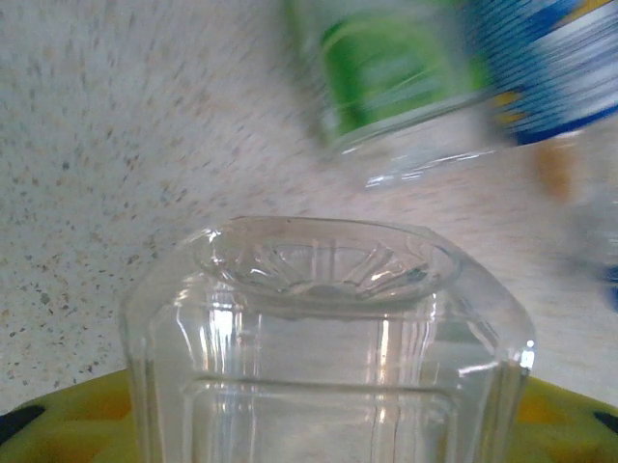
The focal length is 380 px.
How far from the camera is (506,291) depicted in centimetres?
19.7

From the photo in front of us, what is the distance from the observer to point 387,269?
182mm

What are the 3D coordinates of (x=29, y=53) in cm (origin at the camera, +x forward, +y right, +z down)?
(16.4, -12.3, -7.8)

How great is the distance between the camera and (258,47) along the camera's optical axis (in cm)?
17.3

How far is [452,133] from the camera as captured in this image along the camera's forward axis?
0.439ft

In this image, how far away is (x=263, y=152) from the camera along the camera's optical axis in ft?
0.584

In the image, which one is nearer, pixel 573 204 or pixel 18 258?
pixel 18 258

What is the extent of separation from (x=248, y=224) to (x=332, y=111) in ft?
0.226

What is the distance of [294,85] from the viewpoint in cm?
17.7

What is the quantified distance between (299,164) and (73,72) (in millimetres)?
109

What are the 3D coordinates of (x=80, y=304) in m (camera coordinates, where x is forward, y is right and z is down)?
(0.175, -0.108, 0.035)

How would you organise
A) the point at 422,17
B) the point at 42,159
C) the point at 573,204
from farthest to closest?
the point at 573,204, the point at 42,159, the point at 422,17

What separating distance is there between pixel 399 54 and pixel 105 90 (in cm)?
13.0

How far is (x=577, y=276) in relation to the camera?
7.94 inches

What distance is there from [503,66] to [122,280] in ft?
0.629

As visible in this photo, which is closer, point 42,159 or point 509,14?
point 509,14

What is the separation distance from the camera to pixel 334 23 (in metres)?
0.126
